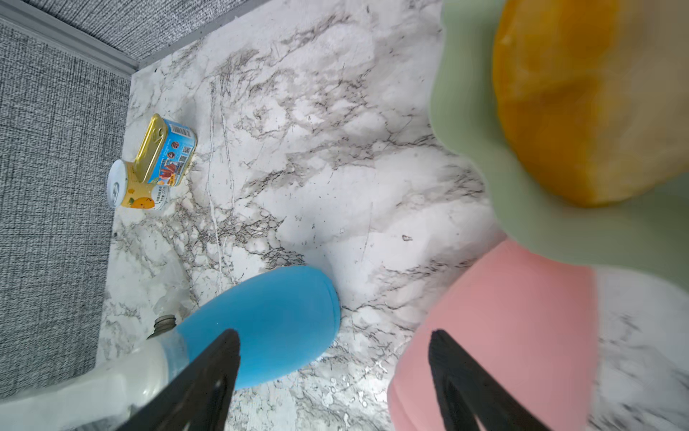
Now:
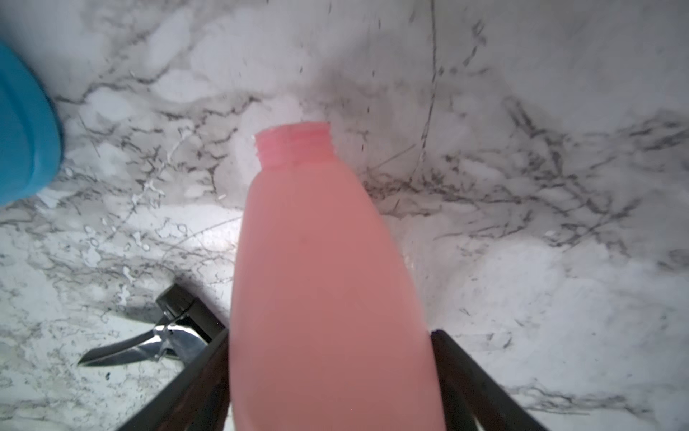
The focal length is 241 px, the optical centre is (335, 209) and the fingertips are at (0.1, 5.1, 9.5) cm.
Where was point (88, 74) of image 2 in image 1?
[362, 299]
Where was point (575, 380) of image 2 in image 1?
out of view
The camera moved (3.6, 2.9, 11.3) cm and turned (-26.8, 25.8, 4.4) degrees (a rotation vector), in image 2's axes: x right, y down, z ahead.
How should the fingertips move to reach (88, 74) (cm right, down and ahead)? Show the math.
Match in image 1: (362, 299)
Lens distortion: small
Without the rotation = (362, 299) rotated by (26.8, -25.8, -4.4) degrees = (252, 184)
Disparity in x = 252 - 88 = 164 px
Pixels from centre = 252 - 335 = -83 px
Depth = (focal length * move right - pixels from centre * move ahead) / disparity = (241 * 3.6 - (-83) * 11.3) / 164 = (867.6 - (-937.9)) / 164 = 1805.5 / 164 = 11.0 cm
Right of the camera ~ -11.3 cm
Down from the camera ~ -5.7 cm
From the fingertips = (right, down, depth) - fingertips = (-11.3, -5.7, 11.0) - (0.1, 5.1, 9.5) = (-11.4, -10.8, 1.5) cm
If I closed now, would that point be between the fingertips? no
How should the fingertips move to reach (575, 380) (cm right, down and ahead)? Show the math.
Match in image 1: out of view, so can't triangulate
Depth ~ 14.7 cm
Right of the camera ~ 14.6 cm
Down from the camera ~ 9.8 cm
From the fingertips = (right, down, depth) - fingertips = (14.6, 9.8, 14.7) - (0.1, 5.1, 9.5) = (14.5, 4.7, 5.2) cm
If I closed now, would that point be between the fingertips? no
